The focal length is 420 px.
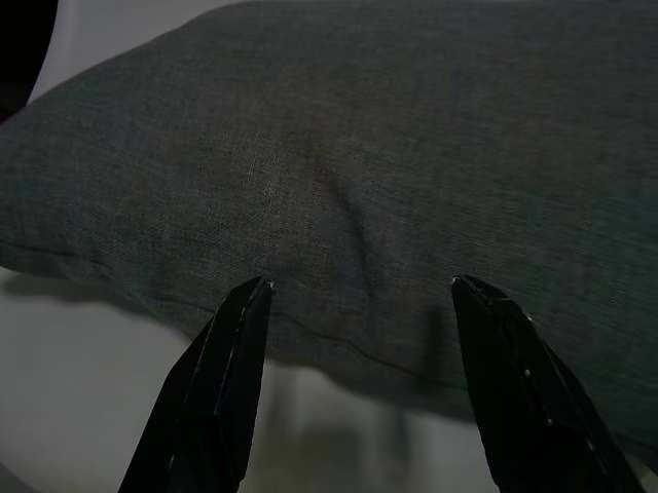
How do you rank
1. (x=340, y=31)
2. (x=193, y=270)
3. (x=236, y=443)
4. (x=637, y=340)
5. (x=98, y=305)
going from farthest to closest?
1. (x=98, y=305)
2. (x=340, y=31)
3. (x=193, y=270)
4. (x=637, y=340)
5. (x=236, y=443)

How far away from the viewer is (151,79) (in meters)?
0.173

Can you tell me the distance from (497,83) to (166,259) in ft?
0.461

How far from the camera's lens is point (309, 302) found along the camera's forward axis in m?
0.151

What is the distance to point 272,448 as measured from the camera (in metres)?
0.204

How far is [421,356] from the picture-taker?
0.147m

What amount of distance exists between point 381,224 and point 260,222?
0.138ft

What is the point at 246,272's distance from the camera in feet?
0.490

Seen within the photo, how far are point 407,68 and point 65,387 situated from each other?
0.221 m

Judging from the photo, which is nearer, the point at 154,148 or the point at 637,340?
the point at 637,340

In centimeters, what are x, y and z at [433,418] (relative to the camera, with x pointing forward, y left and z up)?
(21.0, -5.1, -8.7)

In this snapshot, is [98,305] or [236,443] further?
[98,305]

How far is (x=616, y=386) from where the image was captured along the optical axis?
5.06 inches

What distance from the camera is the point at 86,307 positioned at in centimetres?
22.8

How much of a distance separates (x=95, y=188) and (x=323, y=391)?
14.0cm

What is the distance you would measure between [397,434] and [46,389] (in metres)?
0.176

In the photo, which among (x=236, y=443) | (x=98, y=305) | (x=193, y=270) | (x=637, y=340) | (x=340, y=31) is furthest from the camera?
(x=98, y=305)

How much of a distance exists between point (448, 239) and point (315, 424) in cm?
12.5

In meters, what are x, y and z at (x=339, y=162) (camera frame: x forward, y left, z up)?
(0.148, -0.003, 0.029)

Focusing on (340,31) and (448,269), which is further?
(340,31)

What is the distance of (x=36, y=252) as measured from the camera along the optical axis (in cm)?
16.4

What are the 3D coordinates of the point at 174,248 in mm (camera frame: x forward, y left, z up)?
(151, 57, -1)

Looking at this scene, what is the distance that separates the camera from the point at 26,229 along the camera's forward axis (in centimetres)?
15.9
